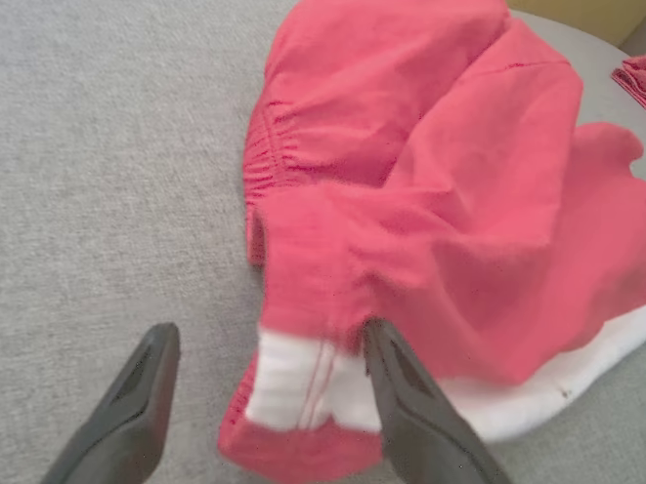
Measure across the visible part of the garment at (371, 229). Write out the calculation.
Physical size ~ 16.2 cm
Endpoints: (251, 118), (564, 407)
Size in pixels = sqrt((564 - 251)**2 + (407 - 118)**2) = 426 px
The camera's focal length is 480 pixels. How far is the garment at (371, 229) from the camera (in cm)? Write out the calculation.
Depth = focal length * physical size / size in pixels = 480 * 16.2 / 426 = 18.3 cm
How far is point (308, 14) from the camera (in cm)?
18.7
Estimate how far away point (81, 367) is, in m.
0.134
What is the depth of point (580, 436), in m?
0.189
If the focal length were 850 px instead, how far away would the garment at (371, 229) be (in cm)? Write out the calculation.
Depth = focal length * physical size / size in pixels = 850 * 16.2 / 426 = 32.3 cm
